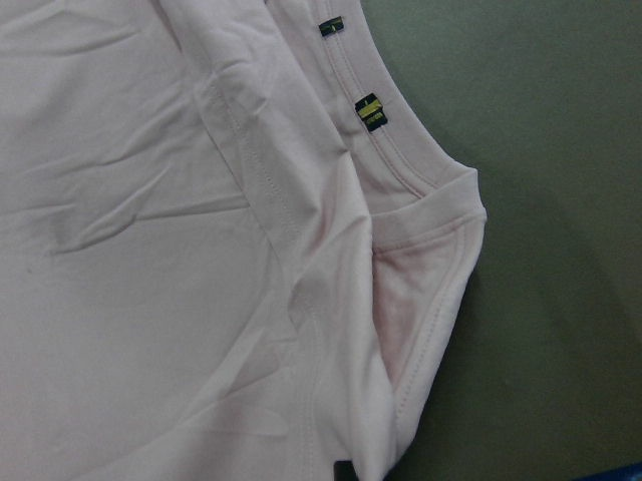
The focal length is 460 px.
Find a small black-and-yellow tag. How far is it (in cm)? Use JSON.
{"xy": [368, 107], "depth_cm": 23.9}
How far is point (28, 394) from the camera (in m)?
0.27
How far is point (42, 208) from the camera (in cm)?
27.2
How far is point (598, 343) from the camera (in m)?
0.22
